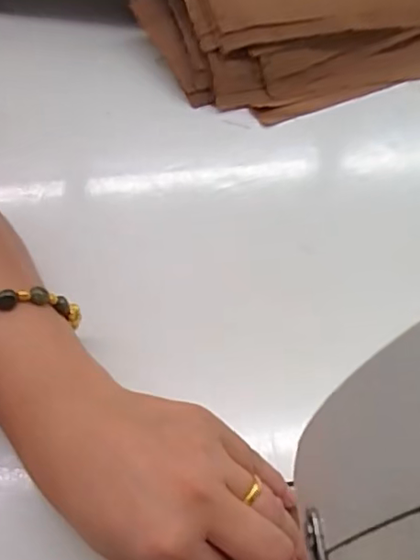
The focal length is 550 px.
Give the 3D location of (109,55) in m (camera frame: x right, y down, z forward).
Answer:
(-0.086, -0.182, 0.481)

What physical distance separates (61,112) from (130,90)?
6.8cm

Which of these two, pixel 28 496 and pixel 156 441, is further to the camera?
pixel 28 496

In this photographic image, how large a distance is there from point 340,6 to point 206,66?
11.3 cm

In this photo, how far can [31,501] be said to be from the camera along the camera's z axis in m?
0.27

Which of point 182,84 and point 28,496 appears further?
point 182,84

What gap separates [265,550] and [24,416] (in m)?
0.12

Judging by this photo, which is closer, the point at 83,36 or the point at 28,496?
the point at 28,496

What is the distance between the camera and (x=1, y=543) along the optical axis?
251 mm

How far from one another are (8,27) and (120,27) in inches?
3.81

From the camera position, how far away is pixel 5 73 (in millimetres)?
488

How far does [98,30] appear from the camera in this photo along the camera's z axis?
0.50m

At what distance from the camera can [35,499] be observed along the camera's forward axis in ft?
0.88

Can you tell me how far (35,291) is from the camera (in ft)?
0.91

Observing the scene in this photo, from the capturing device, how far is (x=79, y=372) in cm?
26.1

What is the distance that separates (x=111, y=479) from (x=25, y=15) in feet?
1.43

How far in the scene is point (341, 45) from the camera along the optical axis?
48.1 cm

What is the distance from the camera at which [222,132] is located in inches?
18.25

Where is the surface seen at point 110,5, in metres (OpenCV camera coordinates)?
(-0.086, -0.224, 0.489)

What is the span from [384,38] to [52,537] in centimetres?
44.9

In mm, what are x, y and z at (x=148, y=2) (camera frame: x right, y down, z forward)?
(-53, -219, 478)

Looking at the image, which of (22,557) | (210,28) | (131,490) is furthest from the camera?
(210,28)

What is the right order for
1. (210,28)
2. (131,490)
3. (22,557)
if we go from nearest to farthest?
(131,490), (22,557), (210,28)
